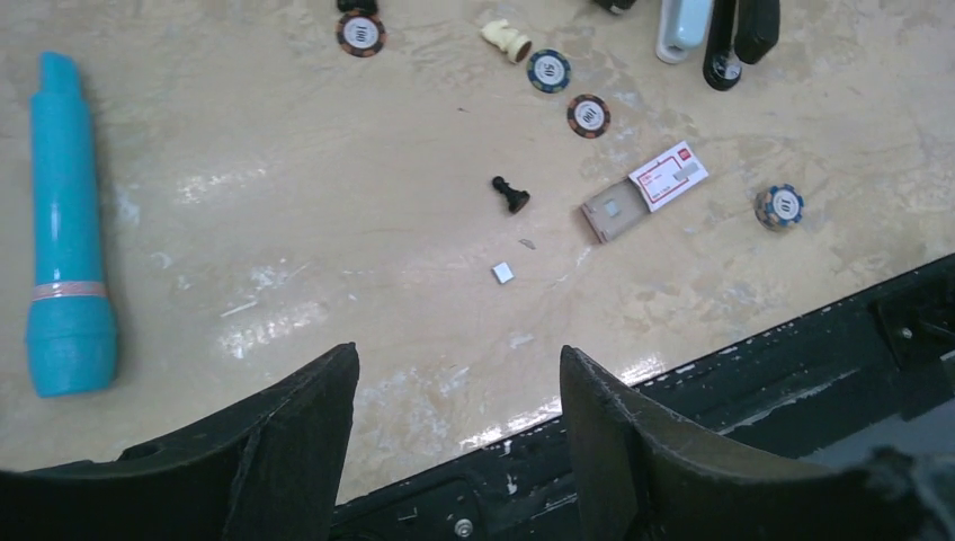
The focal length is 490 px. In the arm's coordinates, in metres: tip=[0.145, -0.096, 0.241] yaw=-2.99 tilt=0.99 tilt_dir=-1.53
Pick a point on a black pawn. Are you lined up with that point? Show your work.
Black pawn: at (518, 196)
Going straight down, the gripper lands at: (420, 346)
Gap right in the picture ≈ 0.075 m
Gap up in the picture ≈ 0.118 m
Picture right, in the arm's axes = (cos(yaw), sin(yaw)) = (cos(-2.99), sin(-2.99)) = (-0.989, -0.151)
Picture up, in the arm's axes = (-sin(yaw), cos(yaw)) = (0.151, -0.989)
Move = gap right * picture right + gap up * picture up = 0.075 * (-0.989, -0.151) + 0.118 * (0.151, -0.989) = (-0.056, -0.128) m
Target = tip + move = (0.145, -0.096) + (-0.056, -0.128) = (0.089, -0.224) m
Distance to move = sqrt((-0.056)^2 + (-0.128)^2) = 0.140 m
Lined up (within 0.02 m)? 0.140 >= 0.02, so no
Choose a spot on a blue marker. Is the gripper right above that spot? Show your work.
Blue marker: at (71, 326)
Going straight down, the gripper lands at: (420, 346)
Gap right in the picture ≈ -0.218 m
Gap up in the picture ≈ 0.011 m
Picture right, in the arm's axes = (cos(yaw), sin(yaw)) = (cos(-2.99), sin(-2.99)) = (-0.989, -0.151)
Picture up, in the arm's axes = (-sin(yaw), cos(yaw)) = (0.151, -0.989)
Move = gap right * picture right + gap up * picture up = -0.218 * (-0.989, -0.151) + 0.011 * (0.151, -0.989) = (0.217, 0.022) m
Target = tip + move = (0.145, -0.096) + (0.217, 0.022) = (0.362, -0.074) m
Distance to move = sqrt(0.217^2 + 0.022^2) = 0.218 m
Lined up (within 0.02 m)? 0.218 >= 0.02, so no
